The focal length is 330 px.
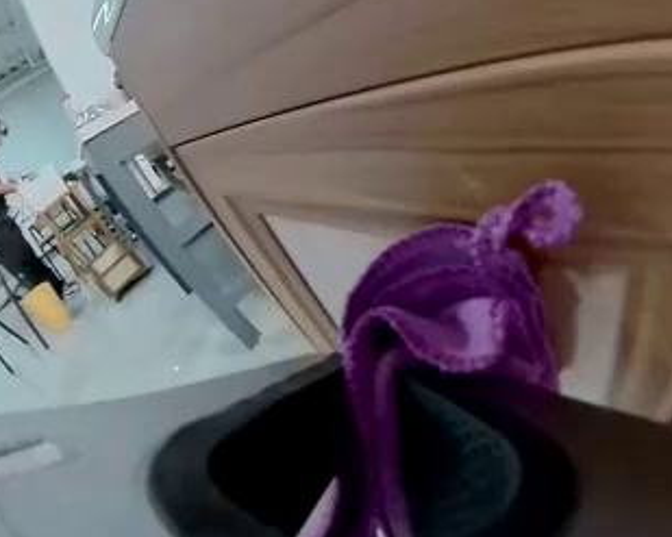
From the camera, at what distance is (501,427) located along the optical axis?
0.066 m

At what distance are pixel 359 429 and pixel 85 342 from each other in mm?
2156

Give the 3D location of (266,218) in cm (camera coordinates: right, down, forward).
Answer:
(-4.2, -2.9, 19.4)

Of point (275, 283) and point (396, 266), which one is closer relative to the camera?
point (396, 266)

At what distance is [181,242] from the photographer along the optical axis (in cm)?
89.3

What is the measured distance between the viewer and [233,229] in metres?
0.229

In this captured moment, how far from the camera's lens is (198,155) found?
0.176 m

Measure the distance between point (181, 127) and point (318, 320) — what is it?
0.544 ft

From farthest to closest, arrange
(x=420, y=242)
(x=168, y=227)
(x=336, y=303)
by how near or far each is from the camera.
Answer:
1. (x=168, y=227)
2. (x=336, y=303)
3. (x=420, y=242)

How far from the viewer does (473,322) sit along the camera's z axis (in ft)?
0.319

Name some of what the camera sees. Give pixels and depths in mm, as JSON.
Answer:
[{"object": "purple cloth", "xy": [440, 309], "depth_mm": 102}]

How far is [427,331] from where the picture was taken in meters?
0.099

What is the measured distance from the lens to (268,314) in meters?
1.175

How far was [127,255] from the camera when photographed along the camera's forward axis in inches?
76.15

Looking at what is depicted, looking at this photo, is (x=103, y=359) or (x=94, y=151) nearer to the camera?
(x=94, y=151)

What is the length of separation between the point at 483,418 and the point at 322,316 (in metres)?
0.182

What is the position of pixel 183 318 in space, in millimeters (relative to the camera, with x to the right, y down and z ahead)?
(-665, 235, 1428)

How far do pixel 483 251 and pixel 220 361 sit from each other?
115.8 cm
